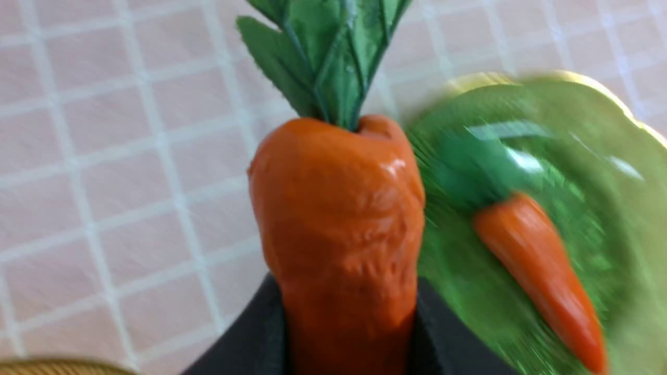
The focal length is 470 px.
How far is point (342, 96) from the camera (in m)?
0.092
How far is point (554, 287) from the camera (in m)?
0.289
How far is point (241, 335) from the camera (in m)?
0.082
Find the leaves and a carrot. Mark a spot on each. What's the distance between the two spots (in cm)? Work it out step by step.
Leaves: at (334, 58), depth ~ 9.1 cm
Carrot: at (338, 208), depth ~ 8.0 cm
Offset across the image ~ 2.9 cm
Depth offset = 9.1 - 8.0 = 1.1 cm
Distance = sqrt(offset across the image**2 + depth offset**2) = sqrt(2.9**2 + 1.1**2) = 3.1 cm
